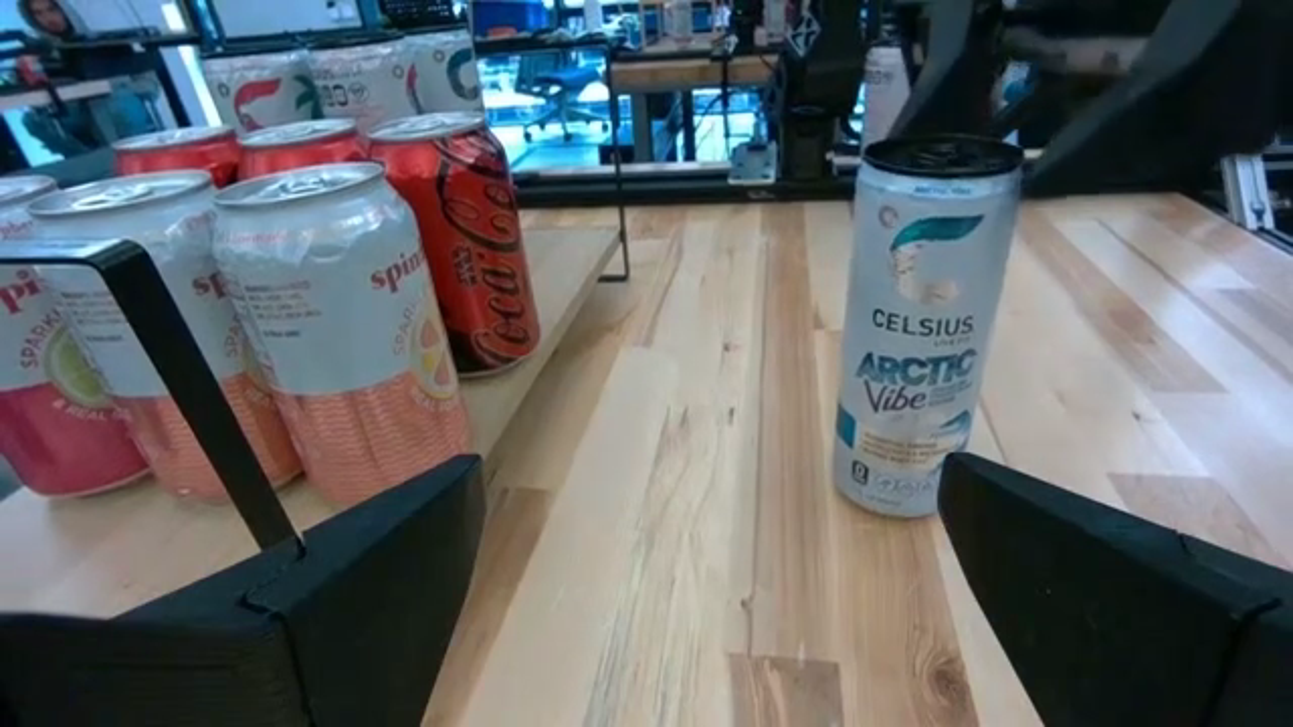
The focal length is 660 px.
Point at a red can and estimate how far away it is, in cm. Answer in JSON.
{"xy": [297, 144], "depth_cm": 28.9}
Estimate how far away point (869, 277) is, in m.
0.258
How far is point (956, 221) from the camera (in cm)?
22.8
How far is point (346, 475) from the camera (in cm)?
25.9
